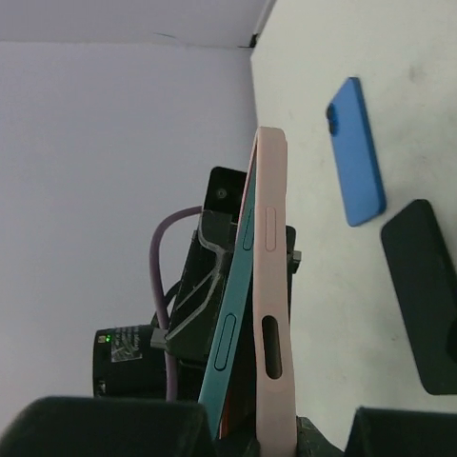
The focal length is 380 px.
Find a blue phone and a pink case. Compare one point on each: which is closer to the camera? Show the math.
Blue phone: at (363, 194), depth ~ 38.0 cm
Pink case: at (268, 267), depth ~ 11.1 cm
Compare the depths: 11.1 < 38.0
Closer: pink case
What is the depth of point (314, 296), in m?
0.601
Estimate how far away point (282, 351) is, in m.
0.102
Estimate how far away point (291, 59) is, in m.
0.517
